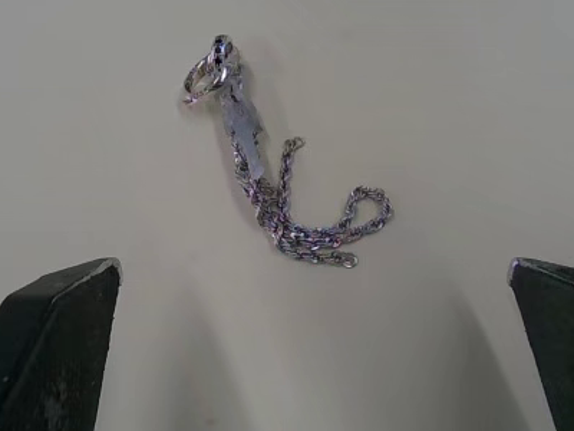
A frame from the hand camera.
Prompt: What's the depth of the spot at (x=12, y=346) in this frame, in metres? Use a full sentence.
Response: From the lens, the spot at (x=12, y=346) is about 0.064 metres away.

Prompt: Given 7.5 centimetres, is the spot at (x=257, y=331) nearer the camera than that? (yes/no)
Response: no

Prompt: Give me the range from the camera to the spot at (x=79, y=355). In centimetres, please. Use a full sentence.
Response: The camera is separated from the spot at (x=79, y=355) by 7.8 centimetres.

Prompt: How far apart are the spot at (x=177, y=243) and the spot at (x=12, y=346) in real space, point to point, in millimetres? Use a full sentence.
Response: The distance from the spot at (x=177, y=243) to the spot at (x=12, y=346) is 74 millimetres.

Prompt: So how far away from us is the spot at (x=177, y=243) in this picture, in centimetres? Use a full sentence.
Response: The distance from the camera to the spot at (x=177, y=243) is 13.8 centimetres.

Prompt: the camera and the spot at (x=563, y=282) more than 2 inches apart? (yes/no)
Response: yes

